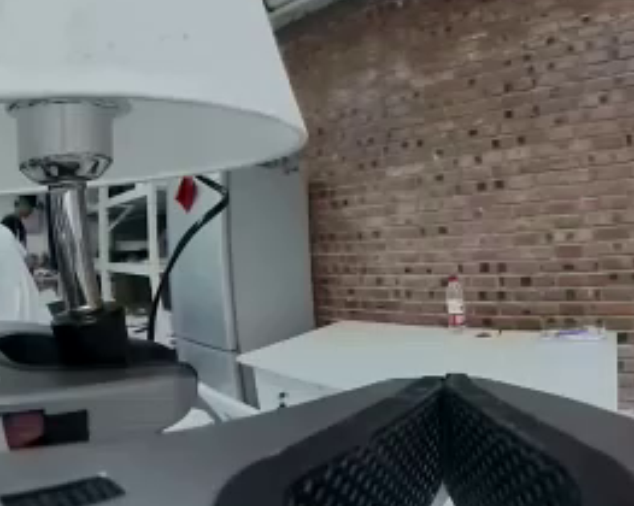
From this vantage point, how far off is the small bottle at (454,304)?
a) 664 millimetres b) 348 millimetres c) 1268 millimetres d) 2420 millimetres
c
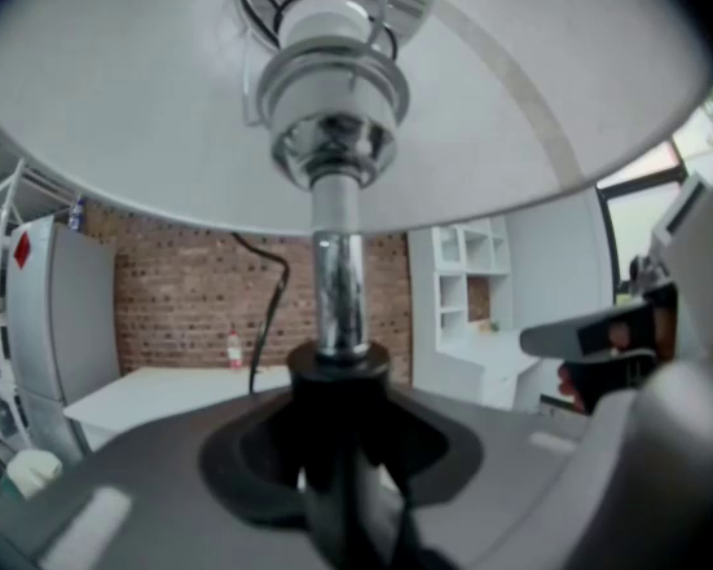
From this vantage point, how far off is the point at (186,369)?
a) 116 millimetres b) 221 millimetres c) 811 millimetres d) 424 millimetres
c
